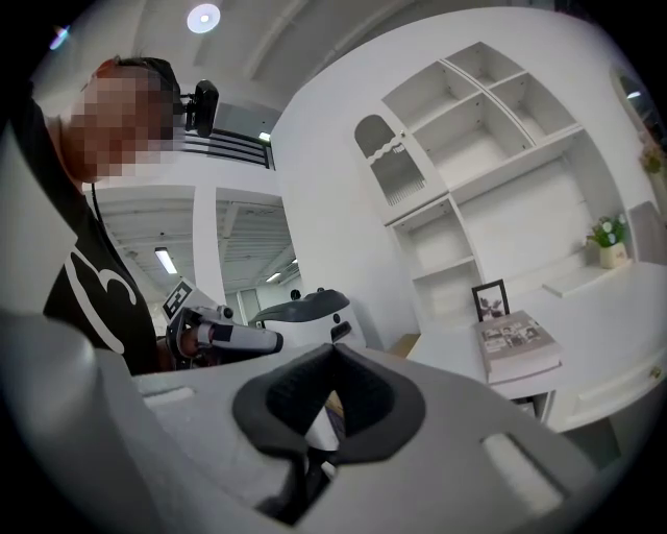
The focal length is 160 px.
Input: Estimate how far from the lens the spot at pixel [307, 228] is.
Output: The spot at pixel [307, 228] sits about 1514 millimeters away.
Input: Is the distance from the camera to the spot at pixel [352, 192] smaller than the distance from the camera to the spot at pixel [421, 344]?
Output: no
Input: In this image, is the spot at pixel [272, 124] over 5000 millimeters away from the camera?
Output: no
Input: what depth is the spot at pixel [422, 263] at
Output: Roughly 810 millimeters.
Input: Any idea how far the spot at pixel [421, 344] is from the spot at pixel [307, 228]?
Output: I'd say 1336 millimeters.
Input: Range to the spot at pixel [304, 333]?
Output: The depth is 696 millimeters.
